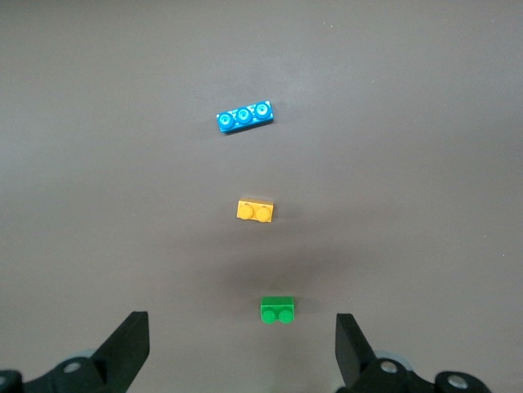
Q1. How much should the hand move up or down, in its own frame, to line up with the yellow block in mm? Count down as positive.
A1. -7

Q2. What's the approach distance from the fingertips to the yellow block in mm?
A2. 401

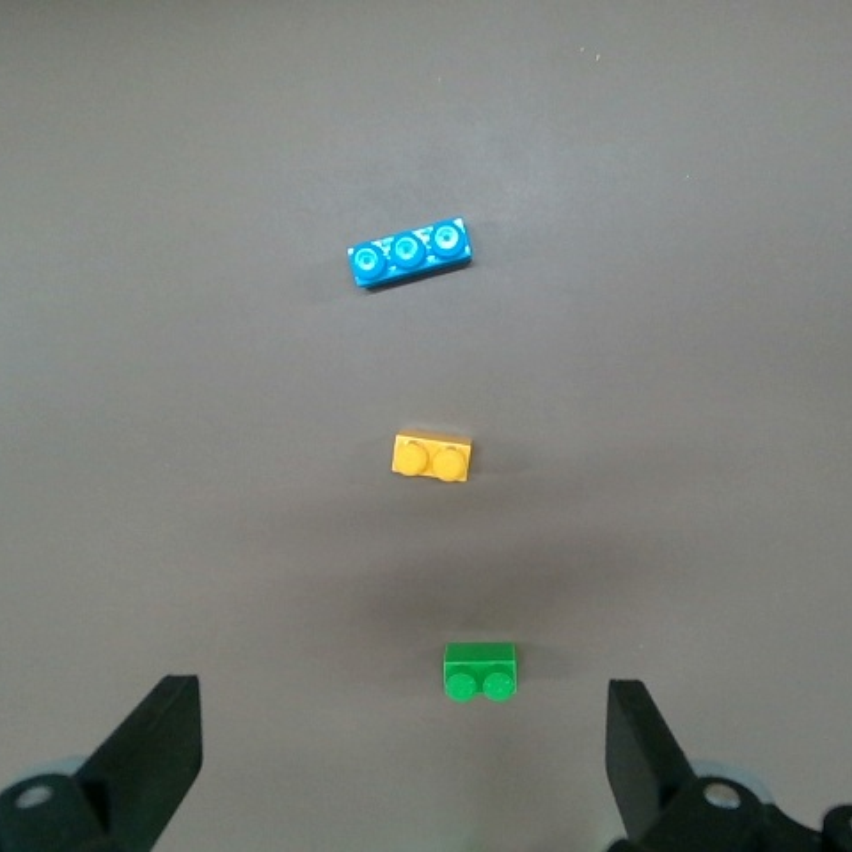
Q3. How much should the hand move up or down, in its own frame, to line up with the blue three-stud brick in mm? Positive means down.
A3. -165

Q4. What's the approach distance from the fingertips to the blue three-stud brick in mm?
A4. 385

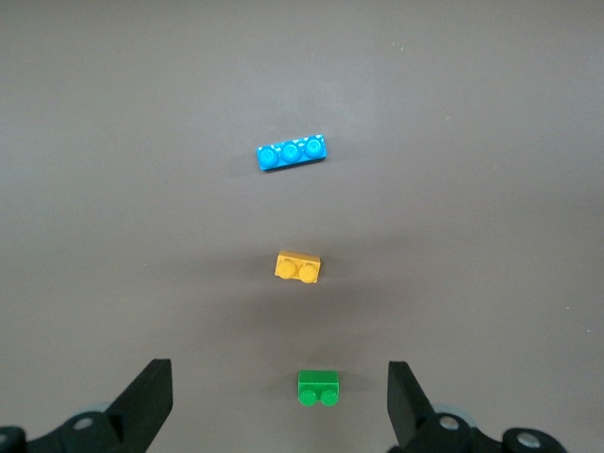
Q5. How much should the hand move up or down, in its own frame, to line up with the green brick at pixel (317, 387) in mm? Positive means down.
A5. 213

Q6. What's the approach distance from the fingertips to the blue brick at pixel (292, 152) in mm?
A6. 346

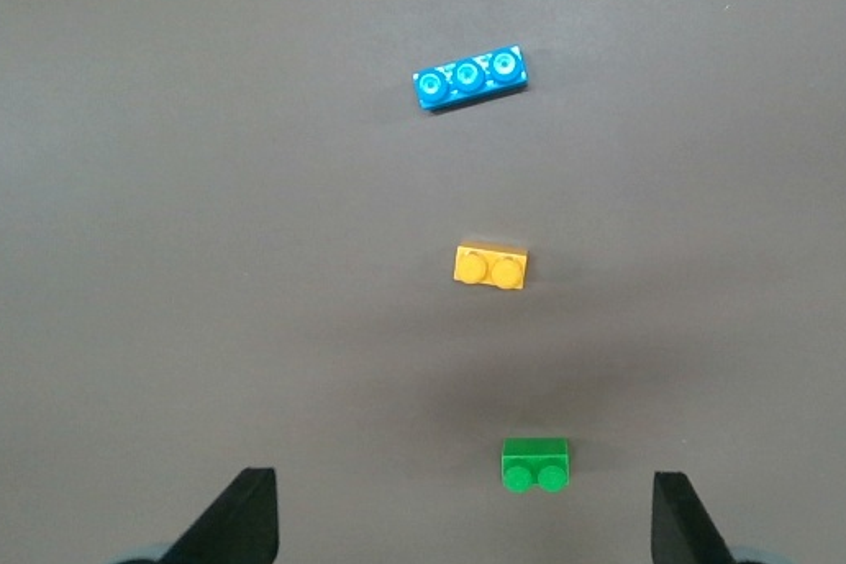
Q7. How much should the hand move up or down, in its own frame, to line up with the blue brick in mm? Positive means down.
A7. -168

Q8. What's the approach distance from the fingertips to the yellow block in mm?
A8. 402

